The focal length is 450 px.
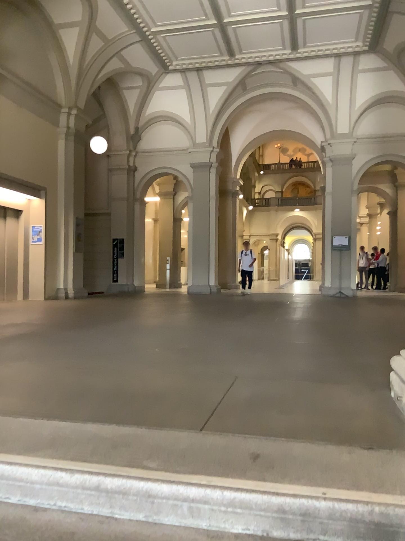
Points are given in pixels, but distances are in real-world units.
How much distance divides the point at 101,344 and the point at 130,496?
8.64 feet

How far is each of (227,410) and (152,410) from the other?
14.0 inches

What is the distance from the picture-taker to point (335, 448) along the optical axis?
167cm

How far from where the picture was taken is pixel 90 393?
7.82 ft

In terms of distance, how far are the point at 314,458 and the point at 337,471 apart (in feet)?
0.34

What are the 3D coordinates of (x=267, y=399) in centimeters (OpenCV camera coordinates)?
(34, 69, 231)

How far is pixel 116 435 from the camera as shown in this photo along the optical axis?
1.78 metres

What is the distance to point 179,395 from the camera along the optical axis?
2.36 m

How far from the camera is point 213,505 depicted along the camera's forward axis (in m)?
1.39

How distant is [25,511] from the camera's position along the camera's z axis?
1480 mm

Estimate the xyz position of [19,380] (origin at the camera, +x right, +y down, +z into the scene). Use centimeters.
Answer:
(-108, 68, 267)

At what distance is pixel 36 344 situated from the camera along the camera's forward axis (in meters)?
4.01

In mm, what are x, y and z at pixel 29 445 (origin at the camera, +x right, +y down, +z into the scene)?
(-631, 664, 1654)

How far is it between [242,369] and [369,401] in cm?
92

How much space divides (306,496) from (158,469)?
1.56 feet

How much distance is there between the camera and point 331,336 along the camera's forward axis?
445 cm

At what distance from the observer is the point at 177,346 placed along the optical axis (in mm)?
3922
